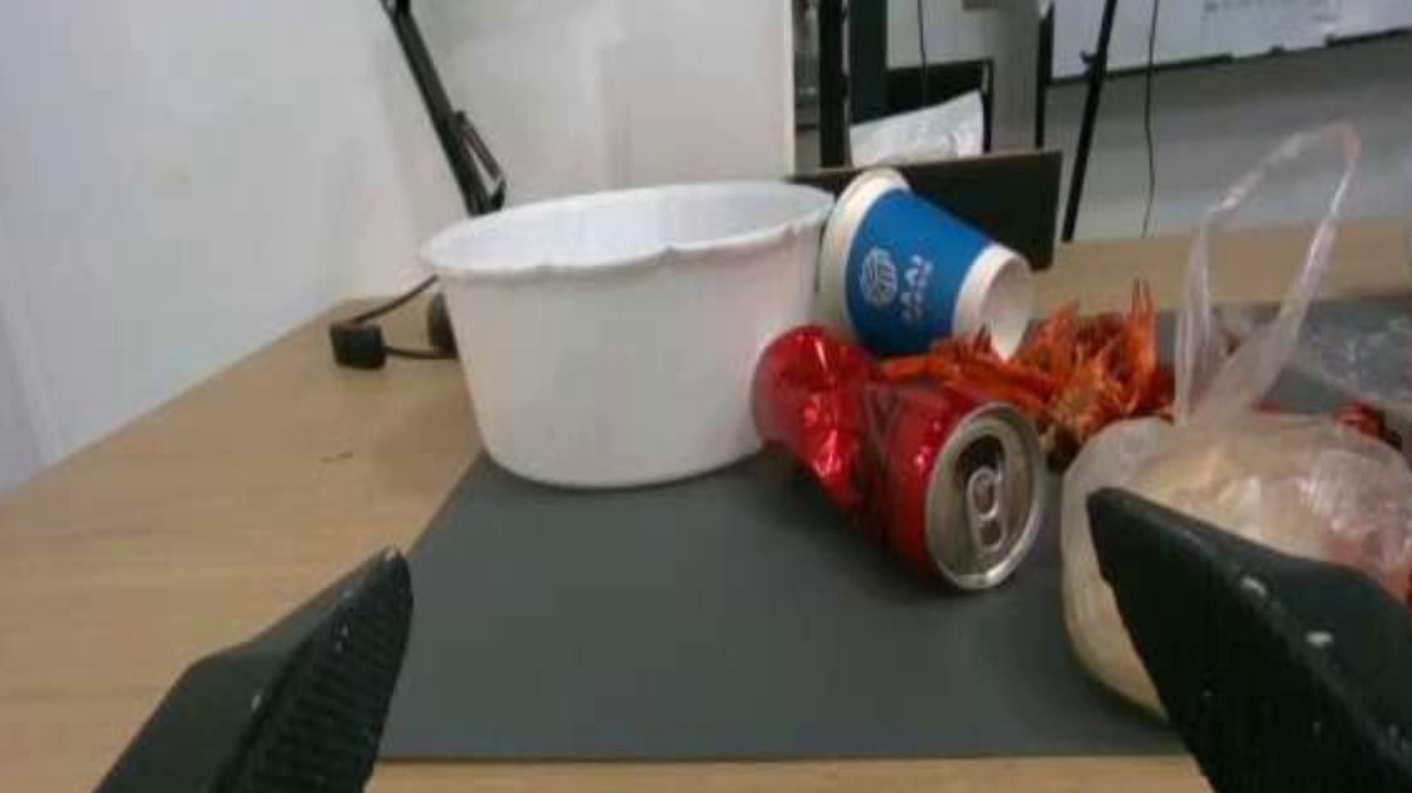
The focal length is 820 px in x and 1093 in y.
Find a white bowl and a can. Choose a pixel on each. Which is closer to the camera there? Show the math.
White bowl: at (617, 313), depth ~ 36.5 cm
Can: at (958, 461), depth ~ 29.0 cm
Compare the depths: 29.0 < 36.5
Answer: can
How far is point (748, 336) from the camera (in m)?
0.388
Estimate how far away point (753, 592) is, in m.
0.315
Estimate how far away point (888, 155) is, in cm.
77.5
